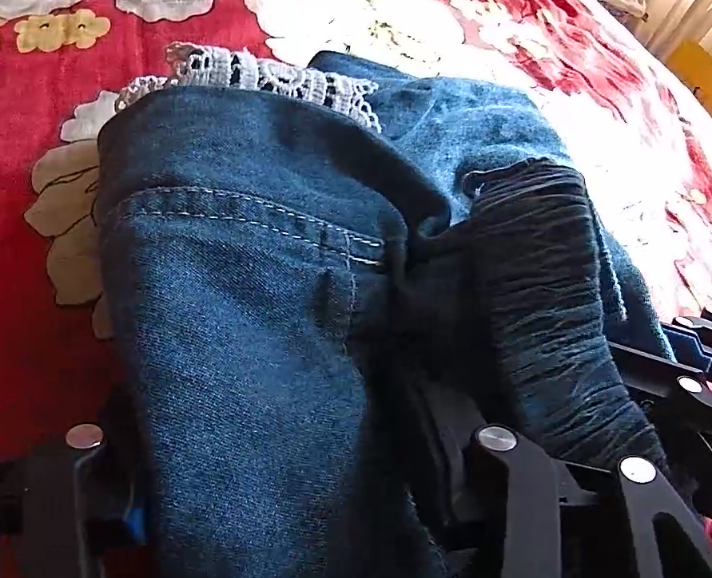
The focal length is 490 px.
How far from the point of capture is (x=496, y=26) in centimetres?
31.8

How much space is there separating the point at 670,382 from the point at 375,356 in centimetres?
8.6

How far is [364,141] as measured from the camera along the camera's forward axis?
4.88 inches

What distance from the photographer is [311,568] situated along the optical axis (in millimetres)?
82

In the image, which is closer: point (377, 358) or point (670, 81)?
point (377, 358)

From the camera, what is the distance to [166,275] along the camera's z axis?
0.091 metres

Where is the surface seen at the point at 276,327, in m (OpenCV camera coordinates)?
(-0.016, 0.008, 0.099)

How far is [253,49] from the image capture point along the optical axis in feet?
0.642

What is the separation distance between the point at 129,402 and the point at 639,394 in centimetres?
12.5

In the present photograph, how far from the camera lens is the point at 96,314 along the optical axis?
119 millimetres

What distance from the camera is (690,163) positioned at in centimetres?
31.8

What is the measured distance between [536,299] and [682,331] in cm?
7.8

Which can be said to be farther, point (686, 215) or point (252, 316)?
point (686, 215)

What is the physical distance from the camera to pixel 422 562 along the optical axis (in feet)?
0.308

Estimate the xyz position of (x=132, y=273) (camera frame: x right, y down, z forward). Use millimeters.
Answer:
(-44, -2, 90)

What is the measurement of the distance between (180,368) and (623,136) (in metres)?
0.301

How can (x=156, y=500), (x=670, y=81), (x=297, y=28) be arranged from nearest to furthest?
1. (x=156, y=500)
2. (x=297, y=28)
3. (x=670, y=81)

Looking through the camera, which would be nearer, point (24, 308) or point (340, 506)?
point (340, 506)

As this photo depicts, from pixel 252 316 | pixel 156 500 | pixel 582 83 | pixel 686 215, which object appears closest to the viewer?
pixel 156 500

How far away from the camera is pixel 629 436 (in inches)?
3.82

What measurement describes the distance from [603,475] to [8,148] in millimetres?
193

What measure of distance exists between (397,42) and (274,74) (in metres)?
0.150

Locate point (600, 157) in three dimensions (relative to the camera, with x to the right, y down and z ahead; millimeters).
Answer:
(140, -68, 246)
